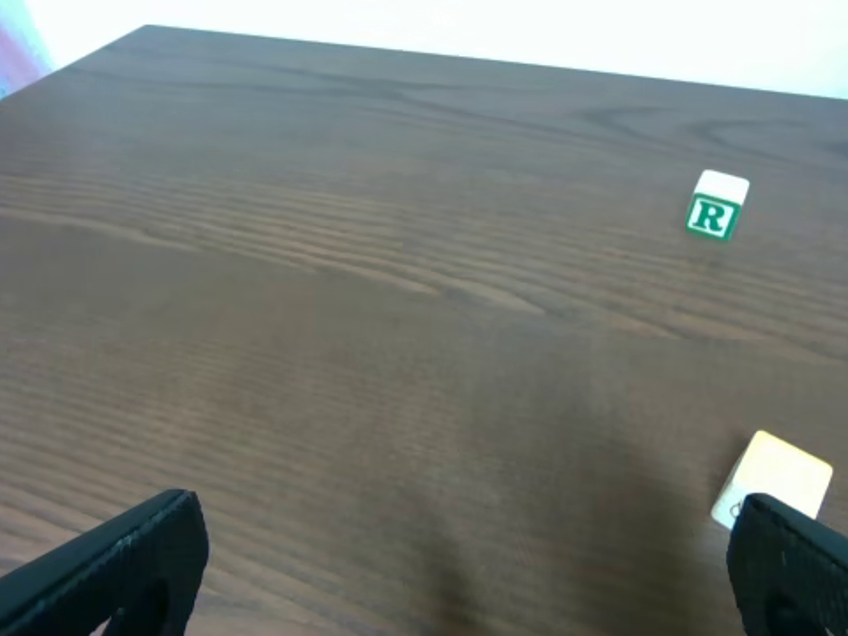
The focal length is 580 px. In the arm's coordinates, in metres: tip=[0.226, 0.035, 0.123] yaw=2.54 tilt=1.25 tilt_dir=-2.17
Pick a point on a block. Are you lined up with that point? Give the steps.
Block: at (779, 470)
Going straight down, the gripper lands: below the image
Gap right in the image ≈ 0.125 m
Gap up in the image ≈ 0.072 m
Image right, in the arm's axes = (cos(yaw), sin(yaw)) = (cos(2.54), sin(2.54)) = (-0.824, 0.566)
Image up, in the arm's axes = (-sin(yaw), cos(yaw)) = (-0.566, -0.824)
Move = gap right × image right + gap up × image up = 0.125 × (-0.824, 0.566) + 0.072 × (-0.566, -0.824) = (-0.144, 0.011) m
Goal = tip + move = (0.226, 0.035) + (-0.144, 0.011) = (0.082, 0.046) m
Distance to move = √((-0.144)² + 0.011²) = 0.144 m
Lined up (within 0.02 m)? 0.144 ≥ 0.02, so no
